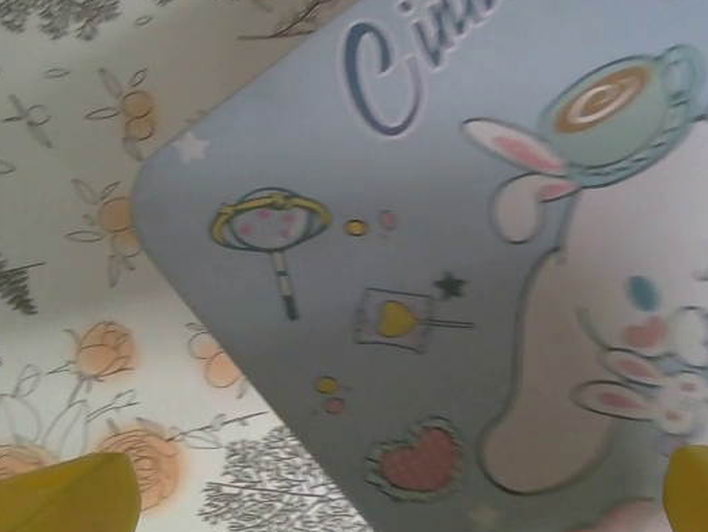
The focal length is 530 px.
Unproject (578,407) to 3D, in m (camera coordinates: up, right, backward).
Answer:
(-0.027, 0.043, -0.099)

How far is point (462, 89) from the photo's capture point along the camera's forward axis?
103 mm

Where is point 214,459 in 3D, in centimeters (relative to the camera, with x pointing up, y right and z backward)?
(-6.3, -4.6, -17.4)

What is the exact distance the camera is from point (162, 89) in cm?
18.2

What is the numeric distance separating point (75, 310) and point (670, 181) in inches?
6.83

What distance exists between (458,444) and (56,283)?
5.63 inches

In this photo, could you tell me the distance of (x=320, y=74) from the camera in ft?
0.344

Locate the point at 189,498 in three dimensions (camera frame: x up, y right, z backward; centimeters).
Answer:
(-7.6, -5.3, -17.3)

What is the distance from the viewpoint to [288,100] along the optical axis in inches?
4.12

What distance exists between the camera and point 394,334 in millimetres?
98

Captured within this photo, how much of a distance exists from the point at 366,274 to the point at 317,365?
0.063 feet

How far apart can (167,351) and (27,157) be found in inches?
3.08

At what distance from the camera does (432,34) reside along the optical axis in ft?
0.343

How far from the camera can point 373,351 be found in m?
0.098

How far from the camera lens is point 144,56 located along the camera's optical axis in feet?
0.600

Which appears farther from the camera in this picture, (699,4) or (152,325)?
(152,325)

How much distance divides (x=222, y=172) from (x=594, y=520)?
0.330 ft

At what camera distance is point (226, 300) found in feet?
0.338

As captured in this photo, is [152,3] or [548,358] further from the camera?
[152,3]

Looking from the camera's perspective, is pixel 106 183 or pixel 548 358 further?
pixel 106 183

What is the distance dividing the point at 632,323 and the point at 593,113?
41 millimetres
